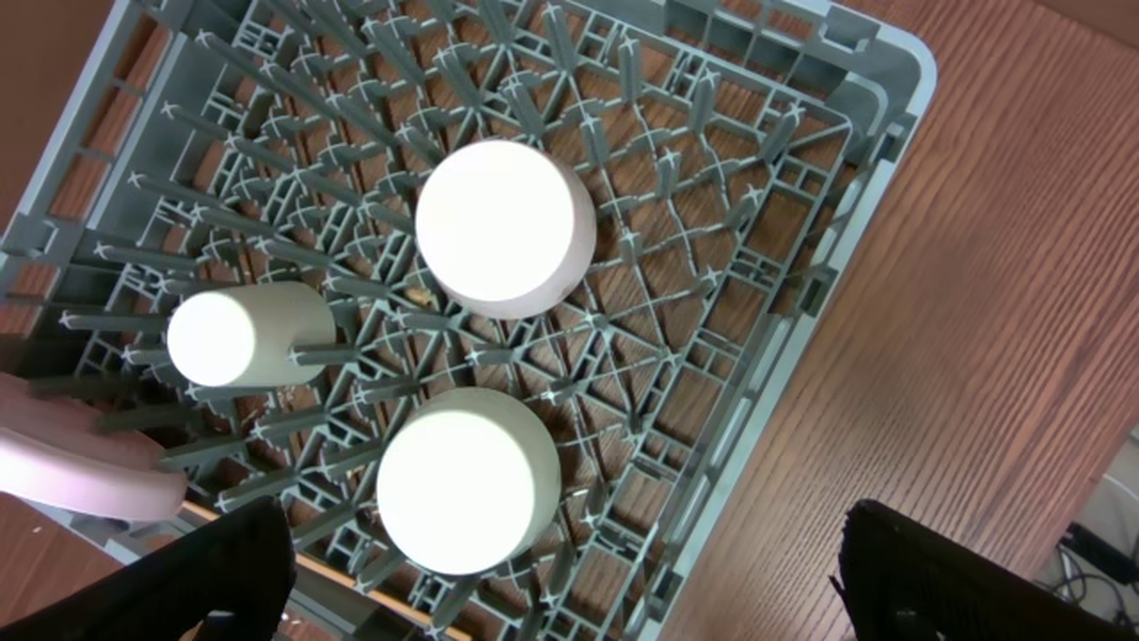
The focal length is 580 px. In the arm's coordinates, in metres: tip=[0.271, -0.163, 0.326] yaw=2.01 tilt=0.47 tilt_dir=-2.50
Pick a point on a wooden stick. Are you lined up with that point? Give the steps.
Wooden stick: pixel (317, 567)
Going straight down, the gripper lands at: (611, 379)
Error right in the image ≈ -0.213 m
Error up in the image ≈ -0.138 m
Image right, in the arm's axes = (cos(yaw), sin(yaw)) = (cos(2.01), sin(2.01)) = (-0.425, 0.905)
Image up, in the arm's axes = (-sin(yaw), cos(yaw)) = (-0.905, -0.425)
Move = error right * image right + error up * image up = -0.213 * (-0.425, 0.905) + (-0.138) * (-0.905, -0.425) = (0.215, -0.134) m
New position = tip + move = (0.271, -0.163) + (0.215, -0.134) = (0.486, -0.297) m
Length of the move = sqrt(0.215^2 + (-0.134)^2) = 0.253 m
Lined up (within 0.02 m)? 0.253 >= 0.02, so no
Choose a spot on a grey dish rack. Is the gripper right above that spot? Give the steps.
Grey dish rack: pixel (730, 113)
Going straight down, the gripper lands at: (611, 379)
Error right in the image ≈ 0.086 m
Error up in the image ≈ 0.194 m
Image right, in the arm's axes = (cos(yaw), sin(yaw)) = (cos(2.01), sin(2.01)) = (-0.425, 0.905)
Image up, in the arm's axes = (-sin(yaw), cos(yaw)) = (-0.905, -0.425)
Move = error right * image right + error up * image up = 0.086 * (-0.425, 0.905) + 0.194 * (-0.905, -0.425) = (-0.212, -0.005) m
New position = tip + move = (0.271, -0.163) + (-0.212, -0.005) = (0.059, -0.168) m
Length of the move = sqrt((-0.212)^2 + (-0.005)^2) = 0.212 m
Lined up (within 0.02 m)? 0.212 >= 0.02, so no
